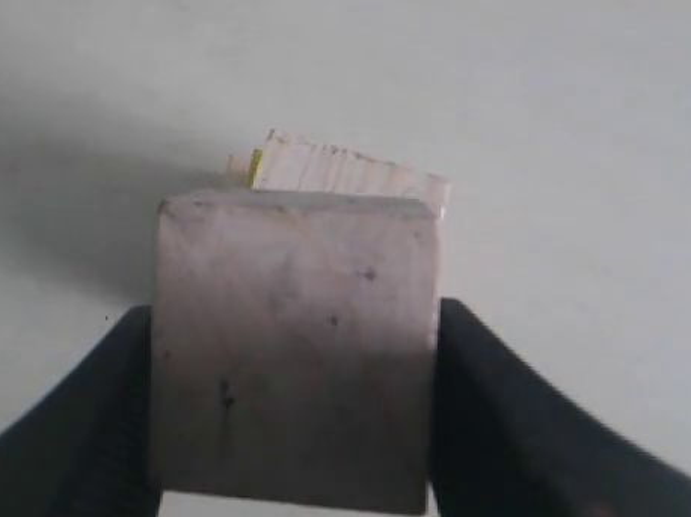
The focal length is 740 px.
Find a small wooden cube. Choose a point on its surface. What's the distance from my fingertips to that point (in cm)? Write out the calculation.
Where the fingertips would meet: at (293, 360), depth ≈ 12.0 cm
Small wooden cube: at (294, 312), depth ≈ 9.9 cm
Ahead = object depth - fingertip depth = 9.9 - 12.0 = -2.1 cm
Right of the fingertips ≈ 0.0 cm
Down from the fingertips ≈ -1.2 cm
Distance = sqrt(ahead^2 + right^2 + down^2) = sqrt((-2.1)^2 + 0.0^2 + (-1.2)^2) = 2.4 cm
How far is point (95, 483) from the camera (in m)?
0.08
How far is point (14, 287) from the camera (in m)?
0.38
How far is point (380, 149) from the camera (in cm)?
38.7
